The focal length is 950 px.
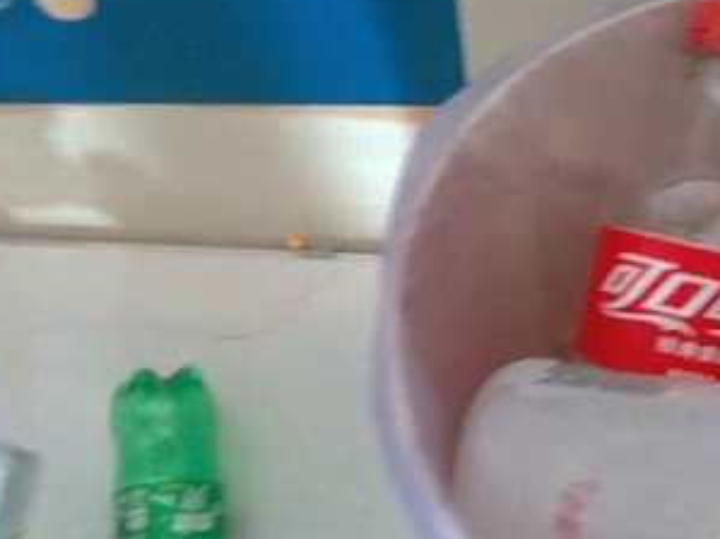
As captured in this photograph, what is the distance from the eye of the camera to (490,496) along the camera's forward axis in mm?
248

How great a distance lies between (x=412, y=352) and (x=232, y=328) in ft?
1.288

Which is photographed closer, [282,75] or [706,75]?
[706,75]

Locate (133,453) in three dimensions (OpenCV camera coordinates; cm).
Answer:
(-12.7, 10.2, 53.7)

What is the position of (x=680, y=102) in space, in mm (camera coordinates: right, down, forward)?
(115, -60, 337)

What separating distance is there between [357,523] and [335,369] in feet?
0.333

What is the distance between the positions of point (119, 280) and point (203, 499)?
21.6 cm

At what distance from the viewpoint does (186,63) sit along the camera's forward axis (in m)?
0.555

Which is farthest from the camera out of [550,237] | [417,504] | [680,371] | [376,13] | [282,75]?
[282,75]

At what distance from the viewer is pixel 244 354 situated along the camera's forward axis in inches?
24.71

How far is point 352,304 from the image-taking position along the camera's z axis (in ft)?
2.088

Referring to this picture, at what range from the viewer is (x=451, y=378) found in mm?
282

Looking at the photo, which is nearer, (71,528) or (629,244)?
(629,244)

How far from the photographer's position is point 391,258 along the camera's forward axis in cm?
27.6

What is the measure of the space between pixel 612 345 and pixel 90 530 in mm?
381

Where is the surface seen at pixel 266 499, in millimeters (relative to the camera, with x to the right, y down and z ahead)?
(-55, 134, 567)

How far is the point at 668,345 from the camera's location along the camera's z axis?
0.302 metres

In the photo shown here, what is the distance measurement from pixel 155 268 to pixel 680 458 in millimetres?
505

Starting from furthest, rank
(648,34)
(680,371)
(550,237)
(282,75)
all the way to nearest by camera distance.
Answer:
(282,75)
(550,237)
(648,34)
(680,371)

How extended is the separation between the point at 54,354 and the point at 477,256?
416 millimetres

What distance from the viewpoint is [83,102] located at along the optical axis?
1.967 feet

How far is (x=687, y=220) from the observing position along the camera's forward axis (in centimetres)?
30.8

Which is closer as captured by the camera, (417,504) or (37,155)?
(417,504)
